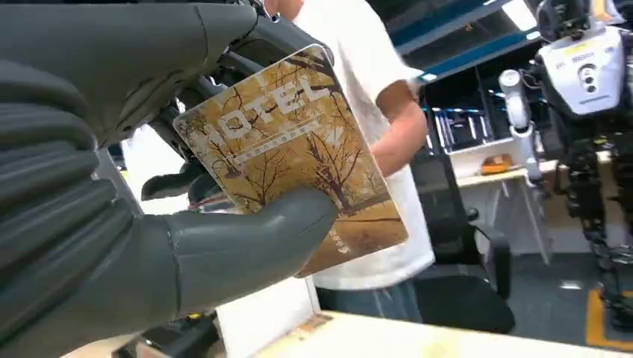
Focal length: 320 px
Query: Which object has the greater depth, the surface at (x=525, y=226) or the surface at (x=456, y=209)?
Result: surface at (x=525, y=226)
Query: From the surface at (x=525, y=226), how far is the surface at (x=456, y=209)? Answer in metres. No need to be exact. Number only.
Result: 1.5
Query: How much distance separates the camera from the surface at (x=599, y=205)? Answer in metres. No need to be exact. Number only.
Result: 1.6
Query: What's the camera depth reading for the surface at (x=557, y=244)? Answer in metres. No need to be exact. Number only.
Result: 2.4
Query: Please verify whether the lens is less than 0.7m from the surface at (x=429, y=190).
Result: nope
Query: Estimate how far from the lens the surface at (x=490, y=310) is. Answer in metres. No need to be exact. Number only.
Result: 1.1
